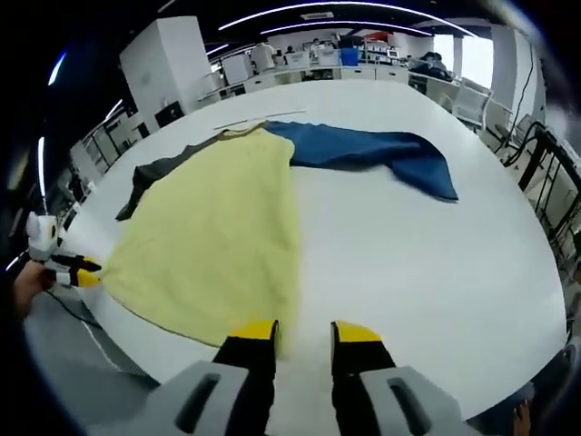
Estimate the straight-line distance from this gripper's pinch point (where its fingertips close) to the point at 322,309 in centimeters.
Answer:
1.0

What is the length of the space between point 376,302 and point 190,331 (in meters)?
0.162

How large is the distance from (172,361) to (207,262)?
111mm

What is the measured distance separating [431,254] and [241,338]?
164 mm

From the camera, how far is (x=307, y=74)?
3.395m

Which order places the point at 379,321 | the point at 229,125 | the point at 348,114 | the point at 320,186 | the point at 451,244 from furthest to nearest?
the point at 229,125 > the point at 348,114 > the point at 320,186 > the point at 451,244 > the point at 379,321

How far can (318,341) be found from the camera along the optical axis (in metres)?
0.121

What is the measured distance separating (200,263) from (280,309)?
0.336 feet

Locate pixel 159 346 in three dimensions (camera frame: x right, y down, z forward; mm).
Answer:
(-141, 114, 127)

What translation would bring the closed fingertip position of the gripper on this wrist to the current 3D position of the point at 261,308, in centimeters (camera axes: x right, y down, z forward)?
(-4.2, 0.5, 1.4)

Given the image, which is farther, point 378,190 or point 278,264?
point 378,190

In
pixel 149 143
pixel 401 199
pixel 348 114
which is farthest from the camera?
pixel 149 143

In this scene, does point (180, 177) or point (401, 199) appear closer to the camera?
point (401, 199)

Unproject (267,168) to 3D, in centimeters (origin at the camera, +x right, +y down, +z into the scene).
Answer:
(-4.6, -9.0, 25.5)

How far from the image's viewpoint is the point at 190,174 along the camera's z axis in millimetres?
308

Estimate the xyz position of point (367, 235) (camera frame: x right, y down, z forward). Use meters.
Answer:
(0.062, 0.003, 0.169)

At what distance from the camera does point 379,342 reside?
3.03 inches

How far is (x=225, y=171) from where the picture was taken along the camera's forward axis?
0.917ft

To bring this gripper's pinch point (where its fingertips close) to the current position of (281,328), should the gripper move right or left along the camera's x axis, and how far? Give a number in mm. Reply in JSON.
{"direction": "left", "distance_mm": 25}

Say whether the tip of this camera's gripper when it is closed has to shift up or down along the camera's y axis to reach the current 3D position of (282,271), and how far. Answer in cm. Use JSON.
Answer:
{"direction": "up", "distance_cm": 2.3}

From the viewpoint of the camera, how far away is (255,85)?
173.9 centimetres

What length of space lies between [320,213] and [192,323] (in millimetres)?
166

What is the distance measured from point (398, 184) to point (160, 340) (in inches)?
12.43

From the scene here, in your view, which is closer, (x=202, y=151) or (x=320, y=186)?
(x=320, y=186)

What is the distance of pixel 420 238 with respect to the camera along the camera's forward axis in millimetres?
156

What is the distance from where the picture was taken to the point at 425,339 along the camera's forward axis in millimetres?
103

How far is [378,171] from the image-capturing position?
0.737ft
